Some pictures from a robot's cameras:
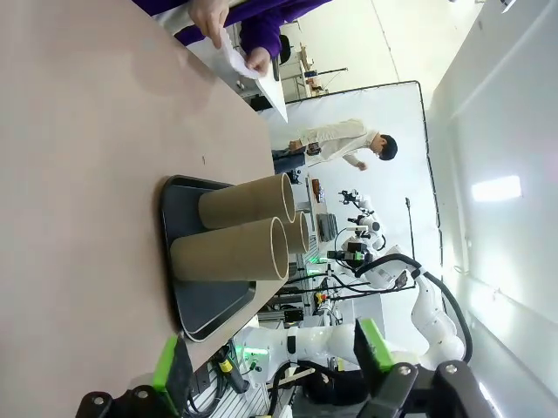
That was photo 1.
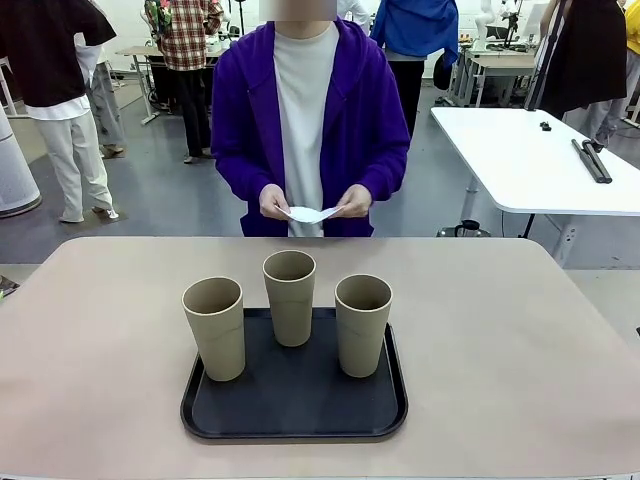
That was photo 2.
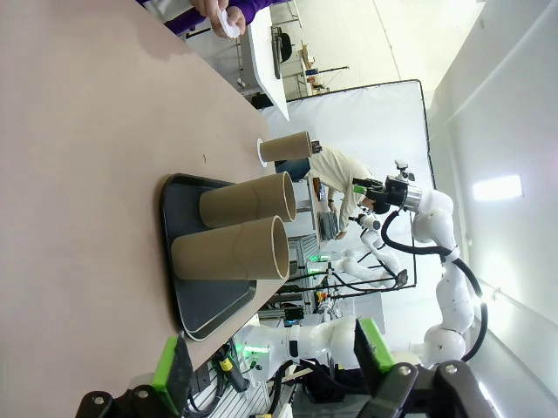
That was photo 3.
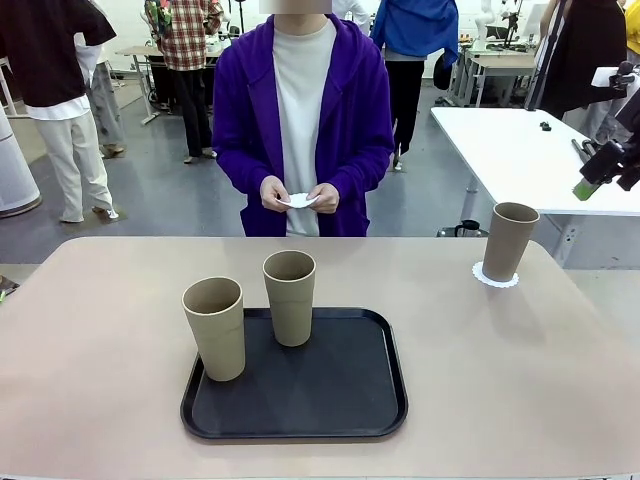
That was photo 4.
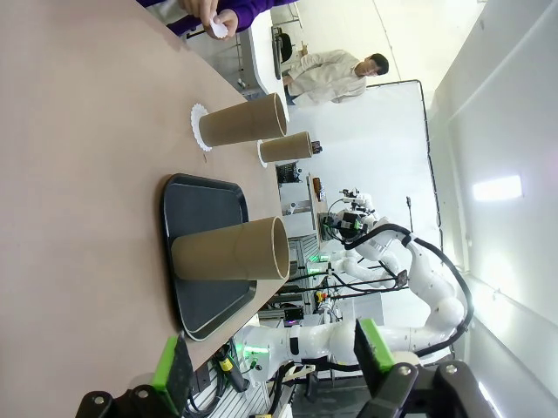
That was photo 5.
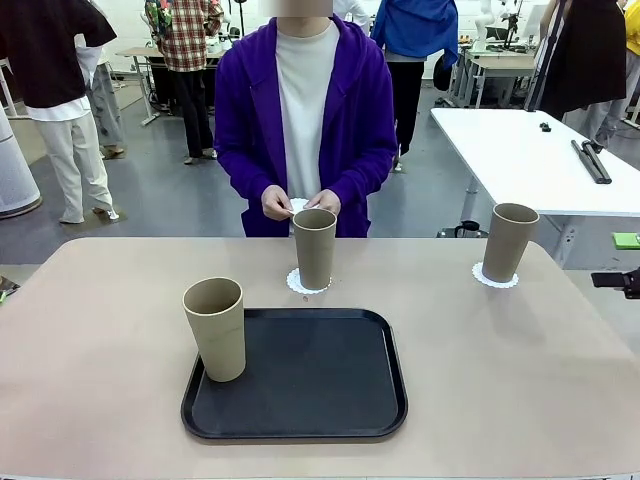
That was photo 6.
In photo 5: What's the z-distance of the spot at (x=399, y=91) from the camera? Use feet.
10.7 ft

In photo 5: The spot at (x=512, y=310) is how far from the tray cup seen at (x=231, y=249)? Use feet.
9.7 ft

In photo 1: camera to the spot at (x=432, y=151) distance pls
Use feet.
11.9 ft

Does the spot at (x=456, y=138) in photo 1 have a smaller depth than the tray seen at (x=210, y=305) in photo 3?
No

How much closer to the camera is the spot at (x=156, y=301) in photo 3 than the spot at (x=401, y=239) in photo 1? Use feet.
10.3 ft

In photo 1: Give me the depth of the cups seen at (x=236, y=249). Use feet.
1.3 ft

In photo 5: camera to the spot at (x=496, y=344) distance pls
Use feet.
7.9 ft

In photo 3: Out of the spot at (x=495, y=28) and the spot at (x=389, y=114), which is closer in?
The spot at (x=495, y=28)

